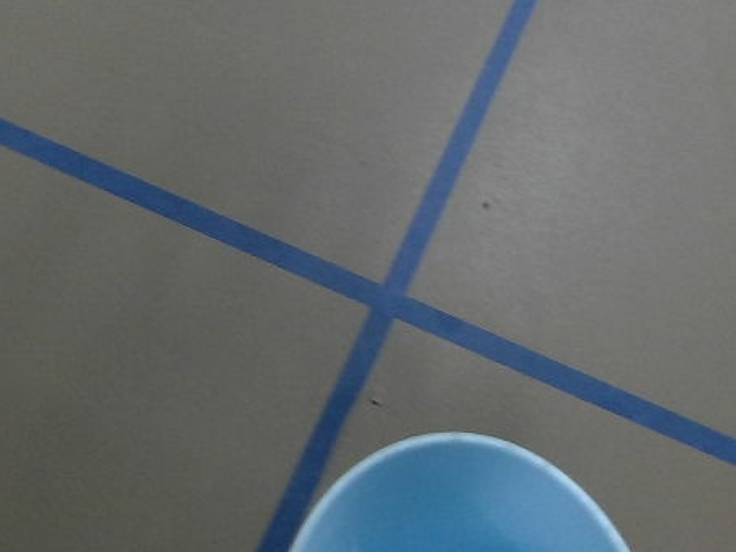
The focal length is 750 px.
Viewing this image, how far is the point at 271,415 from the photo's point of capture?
0.871 ft

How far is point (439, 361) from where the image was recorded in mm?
282

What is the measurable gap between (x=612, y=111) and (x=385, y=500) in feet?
0.779

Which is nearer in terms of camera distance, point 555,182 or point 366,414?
point 366,414

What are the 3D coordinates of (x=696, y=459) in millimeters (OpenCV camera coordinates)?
(123, 69, 283)

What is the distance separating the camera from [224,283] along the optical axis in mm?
279

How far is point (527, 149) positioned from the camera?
1.049ft

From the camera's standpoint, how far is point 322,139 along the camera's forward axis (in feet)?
1.005

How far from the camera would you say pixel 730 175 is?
330mm

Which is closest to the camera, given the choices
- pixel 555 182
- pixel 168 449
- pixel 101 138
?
pixel 168 449

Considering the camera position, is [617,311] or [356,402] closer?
[356,402]

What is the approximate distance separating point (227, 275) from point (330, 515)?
0.148 metres

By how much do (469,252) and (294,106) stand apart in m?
0.094

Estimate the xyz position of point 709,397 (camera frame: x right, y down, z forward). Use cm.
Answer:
(13.3, 4.7, 29.2)

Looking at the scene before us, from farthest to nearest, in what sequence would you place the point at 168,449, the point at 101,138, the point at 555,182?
the point at 555,182, the point at 101,138, the point at 168,449

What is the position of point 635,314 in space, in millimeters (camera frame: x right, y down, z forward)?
(107, 15, 300)

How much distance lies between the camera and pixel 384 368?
0.278 metres

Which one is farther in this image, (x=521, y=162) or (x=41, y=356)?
(x=521, y=162)

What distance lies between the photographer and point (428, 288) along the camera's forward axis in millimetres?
291

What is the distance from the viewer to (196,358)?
268 millimetres

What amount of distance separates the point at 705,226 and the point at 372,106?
152 millimetres

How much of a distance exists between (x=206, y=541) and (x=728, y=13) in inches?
13.29

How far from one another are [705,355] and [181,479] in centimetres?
20.4
